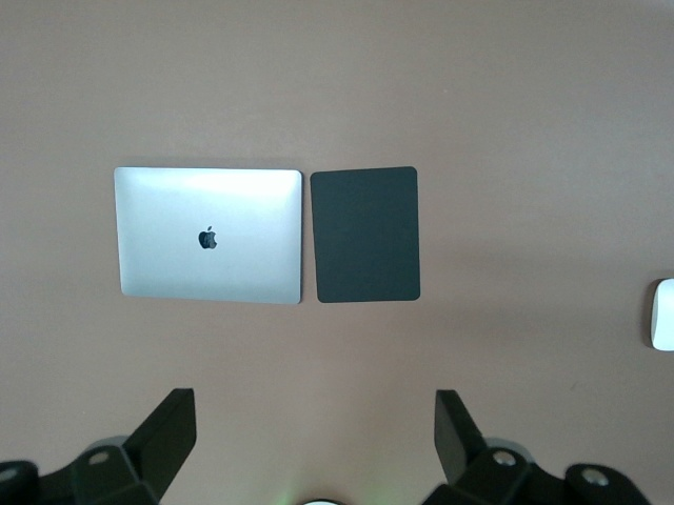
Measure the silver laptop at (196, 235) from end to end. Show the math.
Physical size ≈ 30.3 cm
Opposite edges: (118, 234), (300, 237)
Size in the image = √((300 − 118)² + (237 − 234)²) = 182 px
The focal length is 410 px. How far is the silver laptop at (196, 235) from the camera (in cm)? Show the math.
Distance from the camera = focal length × physical size / size in the image = 410 × 30.3 / 182 = 68.3 cm
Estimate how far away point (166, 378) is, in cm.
70.2
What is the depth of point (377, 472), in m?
0.700
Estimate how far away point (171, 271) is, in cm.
66.8
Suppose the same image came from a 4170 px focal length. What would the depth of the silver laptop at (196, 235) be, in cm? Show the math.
Distance from the camera = focal length × physical size / size in the image = 4170 × 30.3 / 182 = 694.2 cm
